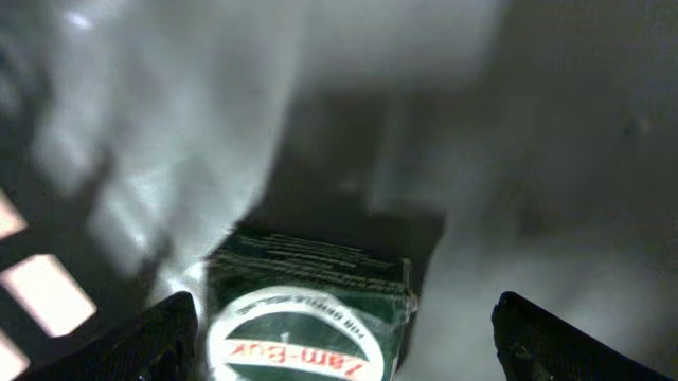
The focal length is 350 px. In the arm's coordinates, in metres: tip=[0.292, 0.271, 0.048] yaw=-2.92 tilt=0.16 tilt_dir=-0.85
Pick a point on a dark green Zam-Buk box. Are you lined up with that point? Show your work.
Dark green Zam-Buk box: at (308, 308)
Where the gripper would land: (339, 301)
Gap right in the image ≈ -0.009 m
Gap up in the image ≈ -0.003 m
Image right, in the arm's axes = (cos(yaw), sin(yaw)) = (cos(-2.92), sin(-2.92)) = (-0.976, -0.220)
Image up, in the arm's axes = (-sin(yaw), cos(yaw)) = (0.220, -0.976)
Move = gap right · image right + gap up · image up = -0.009 · (-0.976, -0.220) + (-0.003) · (0.220, -0.976) = (0.008, 0.005) m
Goal = tip + move = (0.292, 0.271) + (0.008, 0.005) = (0.300, 0.276) m
Distance to move = √(0.008² + 0.005²) = 0.009 m
Lined up (within 0.02 m)? 0.009 < 0.02, so yes
